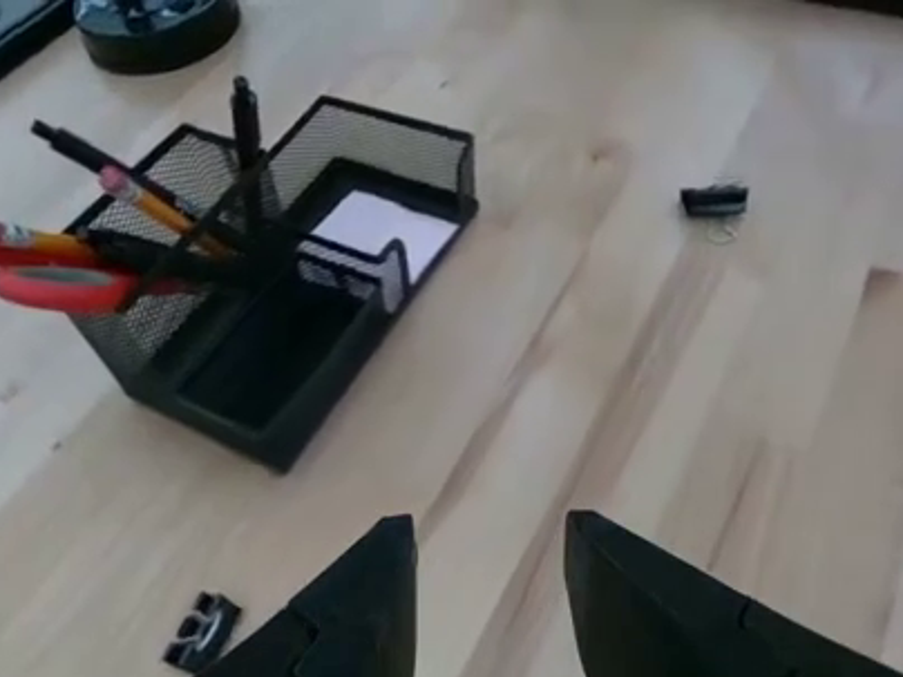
can u tell if the small black binder clip seen at <204, 628> is left or right of gripper
Answer: left
Straight-line distance, gripper fingertips to the organizer seen at <240, 360>?
Answer: 28.9 cm
how much further forward from the jaw tips to the small black binder clip seen at <204, 628>
Answer: 15.4 cm
How far is the small black binder clip seen at <204, 628> from the tool's pointing line, up or down, in the wrist camera image?
Answer: down: 13.2 cm
